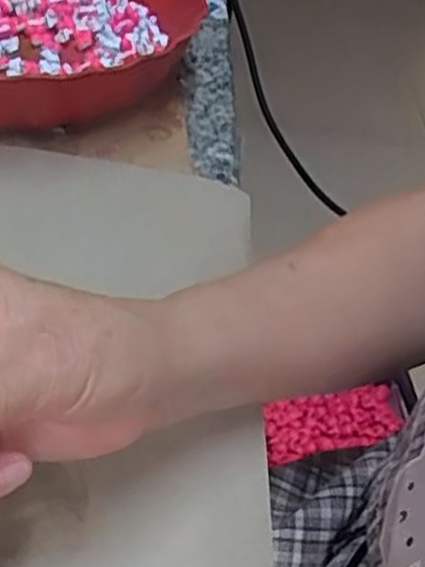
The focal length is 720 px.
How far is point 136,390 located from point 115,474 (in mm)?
68

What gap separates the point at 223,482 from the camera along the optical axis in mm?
294

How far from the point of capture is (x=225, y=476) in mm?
297

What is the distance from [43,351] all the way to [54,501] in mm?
91

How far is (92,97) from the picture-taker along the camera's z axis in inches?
16.37

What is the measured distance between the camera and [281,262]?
33.0cm

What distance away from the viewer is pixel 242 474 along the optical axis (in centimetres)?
29.8

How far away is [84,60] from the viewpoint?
1.608 ft

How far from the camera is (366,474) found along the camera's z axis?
380 millimetres

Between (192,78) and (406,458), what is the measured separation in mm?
334

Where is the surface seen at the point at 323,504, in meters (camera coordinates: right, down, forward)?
(0.056, 0.113, 0.364)

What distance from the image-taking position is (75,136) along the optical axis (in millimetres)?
442

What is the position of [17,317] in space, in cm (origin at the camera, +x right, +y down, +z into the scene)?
(-6.1, 1.1, 22.1)

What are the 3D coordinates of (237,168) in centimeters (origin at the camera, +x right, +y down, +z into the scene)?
(1.4, -6.9, 47.1)

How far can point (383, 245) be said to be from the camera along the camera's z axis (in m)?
0.358

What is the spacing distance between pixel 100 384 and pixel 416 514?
0.368 ft
